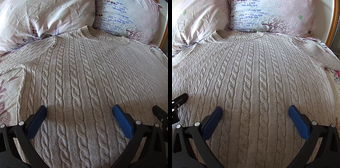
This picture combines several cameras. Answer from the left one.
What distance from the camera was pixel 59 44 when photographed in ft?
0.60

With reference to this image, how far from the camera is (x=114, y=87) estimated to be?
0.375 ft

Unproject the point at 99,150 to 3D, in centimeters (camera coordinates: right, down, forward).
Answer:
(1.8, 7.3, 6.5)

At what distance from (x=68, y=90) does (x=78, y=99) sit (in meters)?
0.02

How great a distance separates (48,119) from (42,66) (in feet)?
0.32

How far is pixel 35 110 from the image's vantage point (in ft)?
0.28

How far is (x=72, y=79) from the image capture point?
119mm

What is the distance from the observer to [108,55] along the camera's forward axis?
16.5 cm

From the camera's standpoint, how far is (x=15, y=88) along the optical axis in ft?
0.34

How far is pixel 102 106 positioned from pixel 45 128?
2.96 inches

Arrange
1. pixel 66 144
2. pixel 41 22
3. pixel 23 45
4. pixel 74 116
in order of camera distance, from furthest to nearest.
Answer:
pixel 23 45 → pixel 41 22 → pixel 74 116 → pixel 66 144

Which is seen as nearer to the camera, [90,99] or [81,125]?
[81,125]

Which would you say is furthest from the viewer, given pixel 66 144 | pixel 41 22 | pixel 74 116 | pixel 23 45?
pixel 23 45

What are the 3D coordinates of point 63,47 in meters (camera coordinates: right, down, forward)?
(-0.049, -0.089, 0.174)

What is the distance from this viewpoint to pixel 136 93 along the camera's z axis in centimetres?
11.0

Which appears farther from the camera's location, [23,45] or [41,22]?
[23,45]

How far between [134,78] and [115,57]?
6.3cm

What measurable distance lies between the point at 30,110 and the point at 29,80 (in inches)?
2.09

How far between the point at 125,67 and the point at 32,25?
0.28 meters

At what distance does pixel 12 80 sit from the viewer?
11.4 cm

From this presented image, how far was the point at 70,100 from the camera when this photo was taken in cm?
9.9

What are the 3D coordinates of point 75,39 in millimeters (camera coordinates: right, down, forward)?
(-23, -128, 201)
